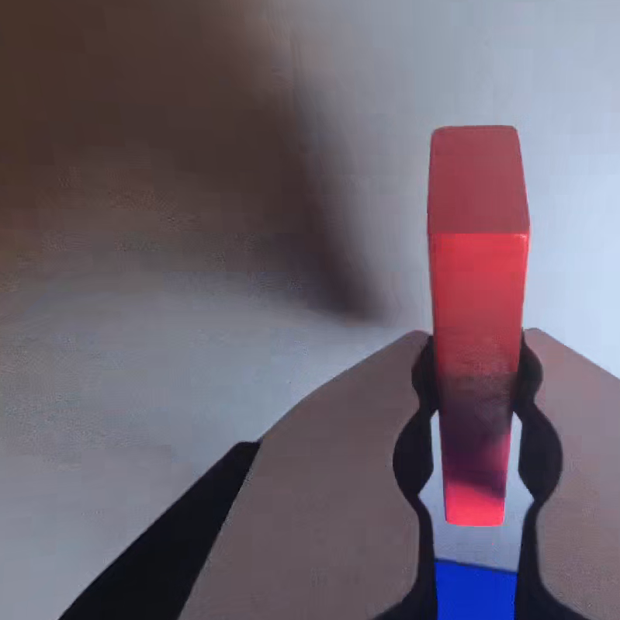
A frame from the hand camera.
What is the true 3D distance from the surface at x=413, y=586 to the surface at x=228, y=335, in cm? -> 13.3
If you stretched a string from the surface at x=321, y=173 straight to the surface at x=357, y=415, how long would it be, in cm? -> 8.7
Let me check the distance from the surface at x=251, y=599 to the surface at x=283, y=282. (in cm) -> 12.0
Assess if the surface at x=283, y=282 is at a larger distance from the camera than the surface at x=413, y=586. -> yes
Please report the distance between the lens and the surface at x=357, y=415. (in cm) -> 10.1
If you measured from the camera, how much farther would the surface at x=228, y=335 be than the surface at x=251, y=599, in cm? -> 12.4
